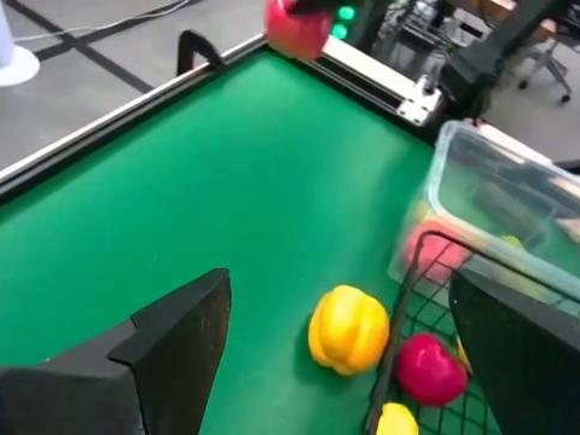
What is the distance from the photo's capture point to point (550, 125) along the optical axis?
2.725 metres

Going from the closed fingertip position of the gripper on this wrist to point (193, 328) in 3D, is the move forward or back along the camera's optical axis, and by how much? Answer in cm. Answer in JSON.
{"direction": "back", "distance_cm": 2.8}

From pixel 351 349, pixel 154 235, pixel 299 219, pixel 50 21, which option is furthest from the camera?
pixel 50 21

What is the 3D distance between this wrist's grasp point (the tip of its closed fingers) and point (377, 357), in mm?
296

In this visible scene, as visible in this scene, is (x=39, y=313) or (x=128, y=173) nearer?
(x=39, y=313)

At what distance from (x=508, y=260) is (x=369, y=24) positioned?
186.0 cm

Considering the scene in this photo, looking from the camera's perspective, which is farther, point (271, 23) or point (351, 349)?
point (271, 23)

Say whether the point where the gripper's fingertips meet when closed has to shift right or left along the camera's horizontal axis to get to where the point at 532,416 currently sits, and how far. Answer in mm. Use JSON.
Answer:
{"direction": "right", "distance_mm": 31}

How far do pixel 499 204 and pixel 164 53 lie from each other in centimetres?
207.8

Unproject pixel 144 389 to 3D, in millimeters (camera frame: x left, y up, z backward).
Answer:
(23, -27, -63)

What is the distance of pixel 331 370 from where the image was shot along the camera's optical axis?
41.1 cm

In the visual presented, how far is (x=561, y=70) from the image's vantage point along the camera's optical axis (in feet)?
10.800

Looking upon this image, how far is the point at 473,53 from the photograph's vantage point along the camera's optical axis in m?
0.602

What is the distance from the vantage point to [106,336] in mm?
69

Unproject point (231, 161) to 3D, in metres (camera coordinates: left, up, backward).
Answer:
(0.083, 0.080, -0.565)

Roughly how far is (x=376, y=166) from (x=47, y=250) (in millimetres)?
467

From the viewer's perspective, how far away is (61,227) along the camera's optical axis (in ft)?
1.450

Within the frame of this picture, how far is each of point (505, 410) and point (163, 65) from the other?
7.557ft

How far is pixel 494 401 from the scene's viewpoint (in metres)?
0.084

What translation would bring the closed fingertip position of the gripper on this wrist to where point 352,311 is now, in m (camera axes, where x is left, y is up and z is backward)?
(-0.046, -0.072, -0.272)

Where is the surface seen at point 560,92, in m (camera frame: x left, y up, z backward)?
(-2.237, 1.037, -3.112)

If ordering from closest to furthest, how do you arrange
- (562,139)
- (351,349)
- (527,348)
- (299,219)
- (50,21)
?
1. (527,348)
2. (351,349)
3. (299,219)
4. (50,21)
5. (562,139)

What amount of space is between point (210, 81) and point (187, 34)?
8.8cm

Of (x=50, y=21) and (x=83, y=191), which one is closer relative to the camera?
(x=83, y=191)

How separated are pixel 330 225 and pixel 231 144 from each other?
192 millimetres

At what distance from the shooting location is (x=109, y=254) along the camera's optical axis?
43.6cm

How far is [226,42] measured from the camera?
7.907 feet
